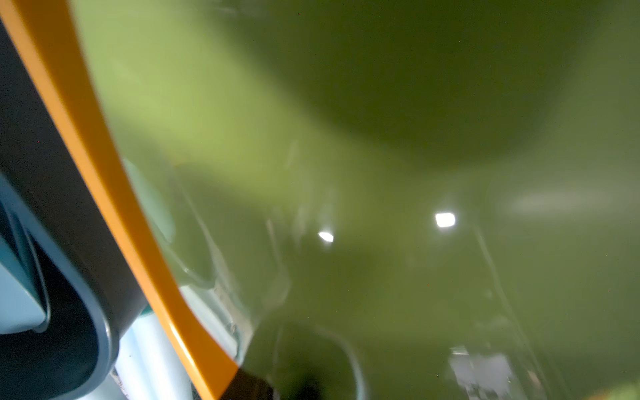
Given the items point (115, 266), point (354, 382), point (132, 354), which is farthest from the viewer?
point (132, 354)

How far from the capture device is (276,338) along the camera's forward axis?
0.076m

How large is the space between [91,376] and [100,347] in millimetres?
20

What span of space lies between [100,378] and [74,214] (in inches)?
2.74

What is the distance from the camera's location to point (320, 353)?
0.073 meters

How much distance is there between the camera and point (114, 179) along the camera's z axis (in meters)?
0.075

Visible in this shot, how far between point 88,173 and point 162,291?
1.75 inches

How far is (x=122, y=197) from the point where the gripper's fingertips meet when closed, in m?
0.084

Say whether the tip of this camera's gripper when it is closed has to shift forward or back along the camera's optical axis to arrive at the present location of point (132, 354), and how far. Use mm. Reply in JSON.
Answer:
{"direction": "forward", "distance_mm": 56}

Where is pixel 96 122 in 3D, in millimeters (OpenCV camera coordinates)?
(-69, -22, 72)

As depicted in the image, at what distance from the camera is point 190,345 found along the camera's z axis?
9.1 centimetres

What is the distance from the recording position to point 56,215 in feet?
0.261

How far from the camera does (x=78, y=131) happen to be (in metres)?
0.067

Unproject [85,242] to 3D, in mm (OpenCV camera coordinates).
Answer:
(-85, 16, 85)

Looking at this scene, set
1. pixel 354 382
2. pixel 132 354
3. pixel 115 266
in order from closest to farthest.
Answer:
pixel 354 382
pixel 115 266
pixel 132 354

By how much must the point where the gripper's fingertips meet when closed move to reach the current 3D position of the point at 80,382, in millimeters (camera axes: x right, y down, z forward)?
(-109, 31, 10)

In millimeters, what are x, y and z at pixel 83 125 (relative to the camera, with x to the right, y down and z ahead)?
(-70, -20, 69)

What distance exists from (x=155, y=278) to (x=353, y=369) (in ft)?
0.260

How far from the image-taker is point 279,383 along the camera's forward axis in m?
0.062

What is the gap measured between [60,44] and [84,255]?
6.6cm

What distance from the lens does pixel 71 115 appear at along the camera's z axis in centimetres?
6.6

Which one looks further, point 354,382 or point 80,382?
point 80,382

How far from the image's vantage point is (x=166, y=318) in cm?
8.5

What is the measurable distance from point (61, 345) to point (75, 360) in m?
0.028

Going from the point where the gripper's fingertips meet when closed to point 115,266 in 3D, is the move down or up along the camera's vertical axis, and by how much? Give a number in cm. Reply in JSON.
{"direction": "up", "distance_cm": 2.4}

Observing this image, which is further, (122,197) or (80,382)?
(80,382)
